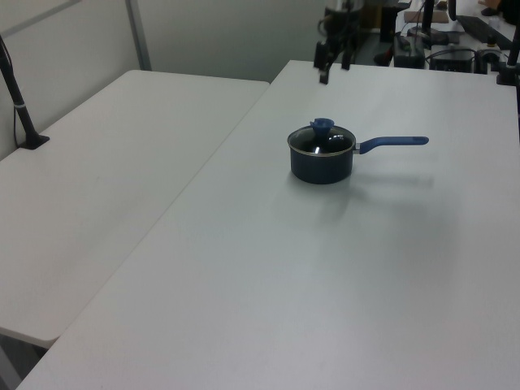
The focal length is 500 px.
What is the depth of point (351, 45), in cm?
113.9
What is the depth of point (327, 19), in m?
1.064
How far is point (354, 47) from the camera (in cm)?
117.1
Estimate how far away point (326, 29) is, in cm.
108.2
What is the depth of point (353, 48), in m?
1.175
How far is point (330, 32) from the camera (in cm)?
107.6
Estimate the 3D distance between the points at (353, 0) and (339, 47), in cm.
11.0
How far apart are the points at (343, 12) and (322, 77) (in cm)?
14.5
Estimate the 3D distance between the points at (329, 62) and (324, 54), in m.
0.034
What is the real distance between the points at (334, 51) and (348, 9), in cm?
10.3
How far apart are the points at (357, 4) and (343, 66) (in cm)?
19.0
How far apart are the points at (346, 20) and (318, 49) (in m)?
0.083
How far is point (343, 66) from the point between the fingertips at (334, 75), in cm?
4.3
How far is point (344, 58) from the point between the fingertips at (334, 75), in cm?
5.0
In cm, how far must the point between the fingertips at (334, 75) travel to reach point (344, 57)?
5.2
